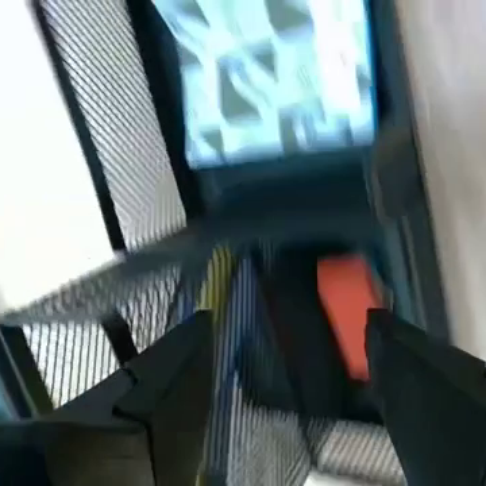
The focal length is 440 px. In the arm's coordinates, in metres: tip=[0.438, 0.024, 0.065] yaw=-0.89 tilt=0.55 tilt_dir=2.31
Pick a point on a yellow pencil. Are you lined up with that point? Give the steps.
Yellow pencil: at (213, 276)
Where the gripper would land: (362, 247)
Gap right in the picture ≈ -0.038 m
Gap up in the picture ≈ -0.006 m
Picture right, in the arm's axes = (cos(yaw), sin(yaw)) = (cos(-0.89), sin(-0.89)) = (0.629, -0.777)
Picture up, in the arm's axes = (-sin(yaw), cos(yaw)) = (0.777, 0.629)
Move = gap right × picture right + gap up × picture up = -0.038 × (0.629, -0.777) + (-0.006) × (0.777, 0.629) = (-0.029, 0.026) m
Target = tip + move = (0.438, 0.024) + (-0.029, 0.026) = (0.409, 0.050) m
Length of the move = √((-0.029)² + 0.026²) = 0.039 m
Lined up (within 0.02 m)? 0.039 ≥ 0.02, so no
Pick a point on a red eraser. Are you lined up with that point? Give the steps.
Red eraser: at (346, 313)
Where the gripper would land: (362, 247)
Gap right in the picture ≈ -0.003 m
Gap up in the picture ≈ -0.028 m
Picture right, in the arm's axes = (cos(yaw), sin(yaw)) = (cos(-0.89), sin(-0.89)) = (0.629, -0.777)
Picture up, in the arm's axes = (-sin(yaw), cos(yaw)) = (0.777, 0.629)
Move = gap right × picture right + gap up × picture up = -0.003 × (0.629, -0.777) + (-0.028) × (0.777, 0.629) = (-0.024, -0.015) m
Target = tip + move = (0.438, 0.024) + (-0.024, -0.015) = (0.414, 0.009) m
Length of the move = √((-0.024)² + (-0.015)²) = 0.028 m
Lined up (within 0.02 m)? 0.028 ≥ 0.02, so no
